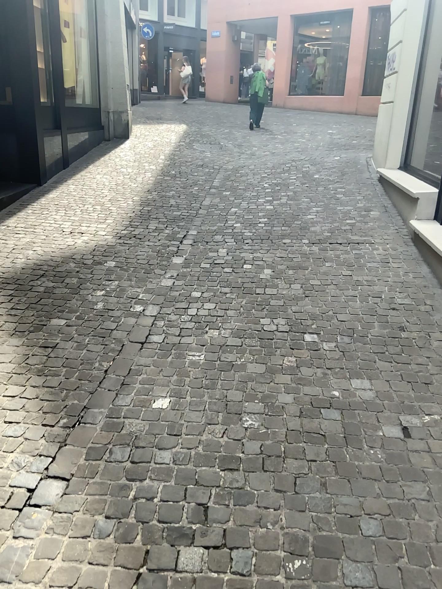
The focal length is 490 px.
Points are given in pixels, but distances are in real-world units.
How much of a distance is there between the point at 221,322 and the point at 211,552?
1.87 meters

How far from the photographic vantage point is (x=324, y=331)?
3.33 metres

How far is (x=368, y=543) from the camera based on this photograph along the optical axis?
1.78m

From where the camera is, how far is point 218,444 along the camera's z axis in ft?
7.48

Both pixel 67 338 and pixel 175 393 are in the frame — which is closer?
pixel 175 393

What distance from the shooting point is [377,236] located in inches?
195

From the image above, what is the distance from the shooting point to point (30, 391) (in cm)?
263

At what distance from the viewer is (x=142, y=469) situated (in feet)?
6.97

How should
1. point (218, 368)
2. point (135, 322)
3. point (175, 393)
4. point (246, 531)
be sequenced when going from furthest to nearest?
point (135, 322) > point (218, 368) > point (175, 393) > point (246, 531)

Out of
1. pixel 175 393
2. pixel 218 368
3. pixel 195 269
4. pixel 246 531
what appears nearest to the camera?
pixel 246 531

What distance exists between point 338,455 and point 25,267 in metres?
3.15

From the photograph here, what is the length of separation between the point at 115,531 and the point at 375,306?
251 centimetres

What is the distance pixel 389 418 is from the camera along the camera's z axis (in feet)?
8.11

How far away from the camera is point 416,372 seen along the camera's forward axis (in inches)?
113

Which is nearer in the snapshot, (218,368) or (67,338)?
(218,368)

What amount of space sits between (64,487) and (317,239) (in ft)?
11.9

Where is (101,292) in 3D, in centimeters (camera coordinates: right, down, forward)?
(-93, 3, 384)

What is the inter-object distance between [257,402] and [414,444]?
0.78 metres

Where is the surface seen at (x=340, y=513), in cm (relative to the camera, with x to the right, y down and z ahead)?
(47, 88, 191)

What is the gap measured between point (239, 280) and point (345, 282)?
87 cm

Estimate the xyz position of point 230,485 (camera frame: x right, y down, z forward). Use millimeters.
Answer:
(42, 820, 2035)

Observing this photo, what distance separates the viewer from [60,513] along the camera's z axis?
6.20 feet

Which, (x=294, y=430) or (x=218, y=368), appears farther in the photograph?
(x=218, y=368)
